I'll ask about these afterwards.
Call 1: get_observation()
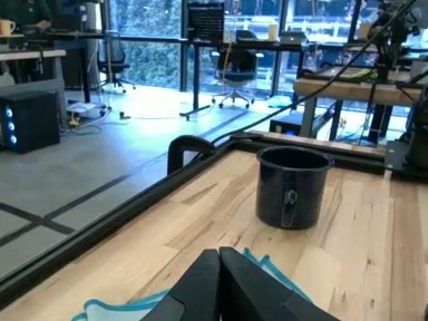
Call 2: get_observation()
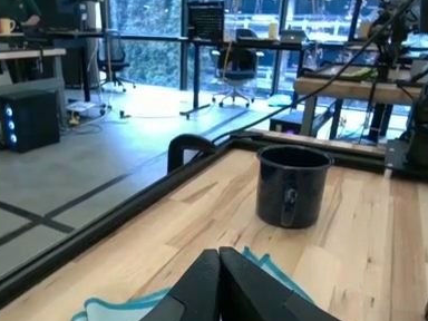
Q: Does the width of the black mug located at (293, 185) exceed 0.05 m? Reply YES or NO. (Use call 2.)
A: YES
